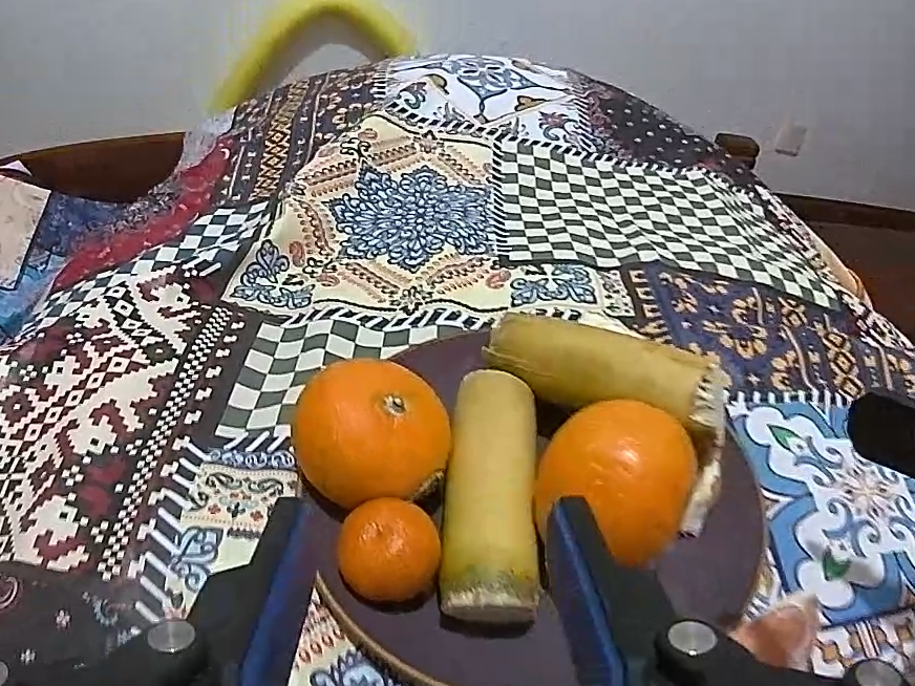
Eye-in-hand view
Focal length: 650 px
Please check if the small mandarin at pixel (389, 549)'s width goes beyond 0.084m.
no
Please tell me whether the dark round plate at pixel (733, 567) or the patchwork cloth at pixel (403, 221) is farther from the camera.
The patchwork cloth.
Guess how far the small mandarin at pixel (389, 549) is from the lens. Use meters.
Close to 0.209m.
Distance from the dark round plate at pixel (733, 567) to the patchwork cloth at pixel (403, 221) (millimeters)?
Roughly 316mm.
